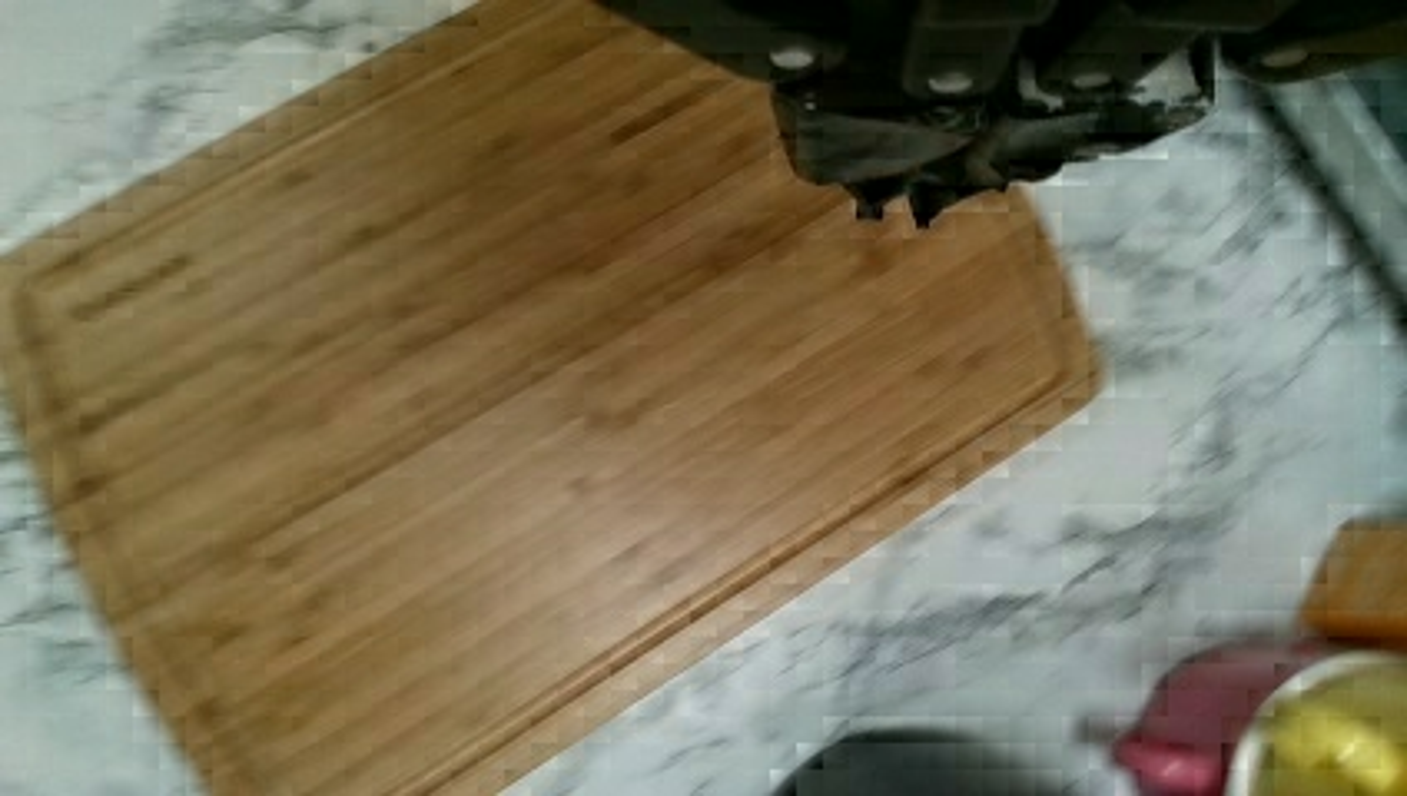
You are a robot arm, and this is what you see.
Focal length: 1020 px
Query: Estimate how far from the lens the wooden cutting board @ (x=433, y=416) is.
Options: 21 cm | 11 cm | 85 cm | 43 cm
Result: 43 cm
